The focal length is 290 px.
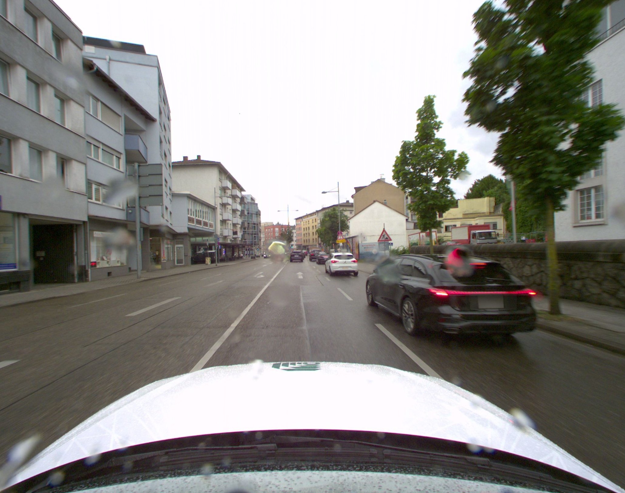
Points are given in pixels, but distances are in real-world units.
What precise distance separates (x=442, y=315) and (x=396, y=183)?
364 inches

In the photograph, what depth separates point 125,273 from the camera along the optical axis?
20.8 meters

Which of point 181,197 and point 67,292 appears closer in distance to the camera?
point 67,292

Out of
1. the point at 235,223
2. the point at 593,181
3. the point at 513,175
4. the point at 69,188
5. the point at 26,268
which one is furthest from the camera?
the point at 235,223

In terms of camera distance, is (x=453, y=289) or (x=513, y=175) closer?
(x=453, y=289)

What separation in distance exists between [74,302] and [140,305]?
11.6 ft

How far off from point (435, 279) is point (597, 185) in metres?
18.7

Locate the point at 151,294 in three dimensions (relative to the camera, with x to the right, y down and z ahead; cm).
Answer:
(-646, 189, 1126)

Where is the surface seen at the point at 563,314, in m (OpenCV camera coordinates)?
(5.14, 1.38, 6.46)

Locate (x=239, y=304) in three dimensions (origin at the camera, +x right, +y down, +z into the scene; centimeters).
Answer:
(-212, 166, 826)

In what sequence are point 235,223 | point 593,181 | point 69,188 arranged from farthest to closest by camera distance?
point 235,223
point 593,181
point 69,188

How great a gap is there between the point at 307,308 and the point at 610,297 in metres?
7.03

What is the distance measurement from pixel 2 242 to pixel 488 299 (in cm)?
1869

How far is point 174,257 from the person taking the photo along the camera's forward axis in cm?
3454

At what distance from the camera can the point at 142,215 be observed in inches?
872

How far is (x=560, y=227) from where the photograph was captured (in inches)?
766

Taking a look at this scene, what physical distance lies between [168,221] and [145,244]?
7.39 meters

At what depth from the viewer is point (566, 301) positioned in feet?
26.2

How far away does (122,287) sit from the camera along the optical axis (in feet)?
50.5

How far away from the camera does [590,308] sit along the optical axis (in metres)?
7.22

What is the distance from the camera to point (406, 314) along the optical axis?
569 cm

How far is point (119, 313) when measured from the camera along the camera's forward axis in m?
7.31
